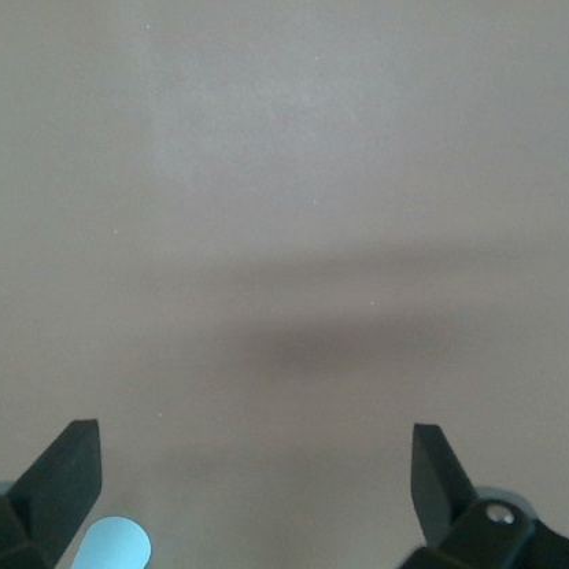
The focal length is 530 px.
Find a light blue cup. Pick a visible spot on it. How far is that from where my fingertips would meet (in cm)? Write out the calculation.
Where the fingertips would meet: at (261, 435), depth ≈ 16.4 cm
Light blue cup: at (115, 547), depth ≈ 54.7 cm
Ahead = object depth - fingertip depth = 54.7 - 16.4 = 38.3 cm
Right of the fingertips ≈ -17.7 cm
Down from the fingertips ≈ 25.8 cm
Total distance = √(ahead² + right² + down²) = √(38.3² + (-17.7)² + 25.8²) = 49.5 cm
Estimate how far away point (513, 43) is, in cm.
50.2
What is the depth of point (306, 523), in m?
0.576
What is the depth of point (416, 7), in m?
0.500
